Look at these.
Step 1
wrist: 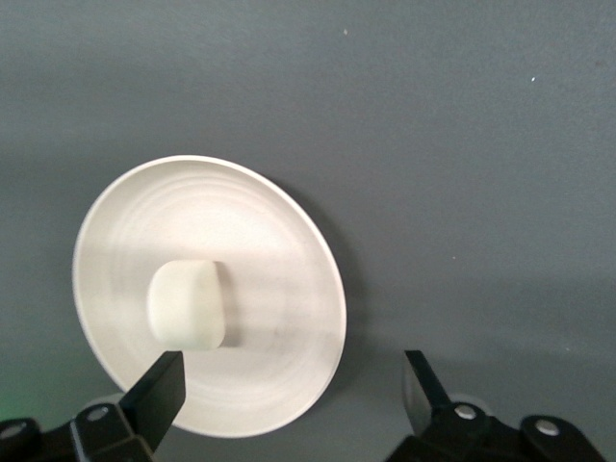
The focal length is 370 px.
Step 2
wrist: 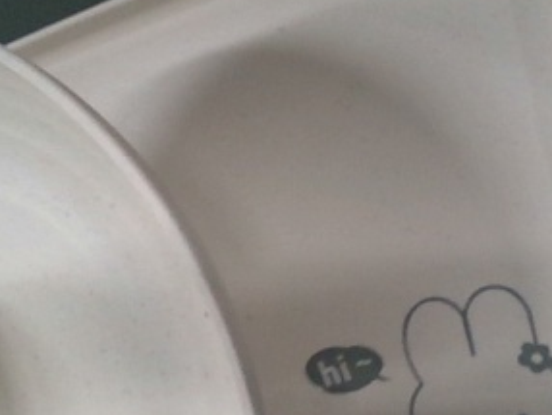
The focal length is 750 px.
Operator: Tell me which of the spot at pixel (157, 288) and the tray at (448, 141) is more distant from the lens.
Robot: The tray at (448, 141).
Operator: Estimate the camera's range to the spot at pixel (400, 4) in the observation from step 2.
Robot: 22.2 cm.
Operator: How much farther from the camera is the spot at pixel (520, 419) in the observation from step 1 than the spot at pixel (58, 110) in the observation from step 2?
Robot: 9.1 cm.
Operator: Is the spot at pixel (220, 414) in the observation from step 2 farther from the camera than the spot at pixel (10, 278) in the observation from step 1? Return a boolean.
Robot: False
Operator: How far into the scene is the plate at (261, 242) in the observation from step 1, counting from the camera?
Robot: 24.7 cm.
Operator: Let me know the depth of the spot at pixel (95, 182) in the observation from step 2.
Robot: 15.9 cm.
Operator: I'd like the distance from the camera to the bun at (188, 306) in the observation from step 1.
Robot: 22.1 cm.
